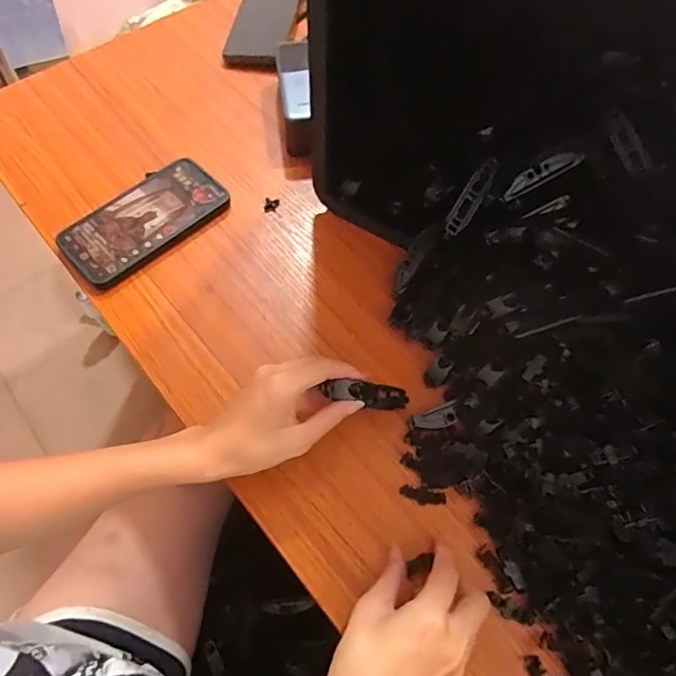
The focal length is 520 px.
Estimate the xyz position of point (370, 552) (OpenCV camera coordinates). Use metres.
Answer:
(0.024, 0.159, 0.387)

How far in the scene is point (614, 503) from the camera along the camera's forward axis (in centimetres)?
35.8

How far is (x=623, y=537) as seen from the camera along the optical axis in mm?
357

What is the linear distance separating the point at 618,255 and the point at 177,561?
561mm

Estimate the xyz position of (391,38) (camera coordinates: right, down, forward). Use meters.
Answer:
(0.051, -0.282, 0.492)

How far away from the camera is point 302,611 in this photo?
687mm

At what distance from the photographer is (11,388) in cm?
114.3

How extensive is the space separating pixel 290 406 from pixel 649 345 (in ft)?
0.967

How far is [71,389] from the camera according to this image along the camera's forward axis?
1133mm

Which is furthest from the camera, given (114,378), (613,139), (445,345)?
(114,378)

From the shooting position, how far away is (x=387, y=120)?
1.973 feet

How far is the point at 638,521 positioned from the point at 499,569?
0.332 ft

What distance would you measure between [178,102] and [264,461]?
461mm

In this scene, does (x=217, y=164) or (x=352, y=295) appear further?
(x=217, y=164)

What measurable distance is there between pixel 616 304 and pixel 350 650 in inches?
13.45

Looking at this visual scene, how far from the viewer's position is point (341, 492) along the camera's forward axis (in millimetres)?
411

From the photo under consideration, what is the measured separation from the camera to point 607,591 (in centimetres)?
35.5

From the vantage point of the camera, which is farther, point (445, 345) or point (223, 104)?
point (223, 104)

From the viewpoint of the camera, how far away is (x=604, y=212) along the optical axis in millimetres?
486

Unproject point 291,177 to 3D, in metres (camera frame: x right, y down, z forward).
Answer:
(-0.051, -0.175, 0.569)

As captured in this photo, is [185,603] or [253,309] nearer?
[253,309]

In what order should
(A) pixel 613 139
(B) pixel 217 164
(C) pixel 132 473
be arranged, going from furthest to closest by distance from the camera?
(B) pixel 217 164, (A) pixel 613 139, (C) pixel 132 473

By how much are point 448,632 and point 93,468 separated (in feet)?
0.823
